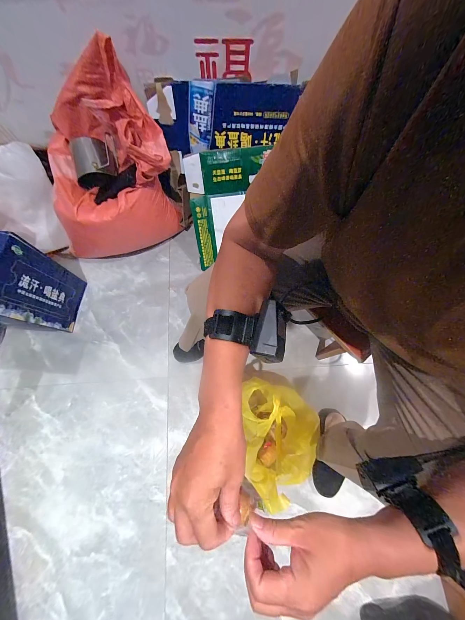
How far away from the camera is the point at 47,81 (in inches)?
25.78

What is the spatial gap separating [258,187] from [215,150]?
0.59 m

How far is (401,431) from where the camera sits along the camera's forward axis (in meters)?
0.37

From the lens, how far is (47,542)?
65.2 cm

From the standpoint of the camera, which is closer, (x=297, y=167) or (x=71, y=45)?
(x=297, y=167)

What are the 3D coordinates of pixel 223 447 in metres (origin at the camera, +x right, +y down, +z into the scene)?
(-0.008, 0.134, 0.221)

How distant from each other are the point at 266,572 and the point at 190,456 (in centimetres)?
13.2

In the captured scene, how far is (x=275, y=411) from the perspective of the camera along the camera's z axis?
41.1cm

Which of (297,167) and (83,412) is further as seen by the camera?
(83,412)

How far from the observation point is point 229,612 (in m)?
0.61

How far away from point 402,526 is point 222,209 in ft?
2.72

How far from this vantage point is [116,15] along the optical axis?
0.52 meters

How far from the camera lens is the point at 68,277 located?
30.63 inches

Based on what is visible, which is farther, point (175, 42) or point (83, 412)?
point (83, 412)

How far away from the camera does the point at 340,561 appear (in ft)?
0.70

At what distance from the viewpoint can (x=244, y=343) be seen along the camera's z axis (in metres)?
0.27

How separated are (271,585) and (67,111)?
3.568 ft

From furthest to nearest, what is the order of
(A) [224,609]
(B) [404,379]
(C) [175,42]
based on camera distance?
(A) [224,609], (C) [175,42], (B) [404,379]

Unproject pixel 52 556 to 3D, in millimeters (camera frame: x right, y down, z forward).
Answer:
(-511, 701, 643)

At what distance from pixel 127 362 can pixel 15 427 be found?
403 millimetres

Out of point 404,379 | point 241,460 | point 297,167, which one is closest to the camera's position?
point 297,167

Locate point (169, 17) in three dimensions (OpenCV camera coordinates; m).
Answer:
(-0.145, -0.669, 0.516)

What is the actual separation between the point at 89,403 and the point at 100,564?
0.43 m
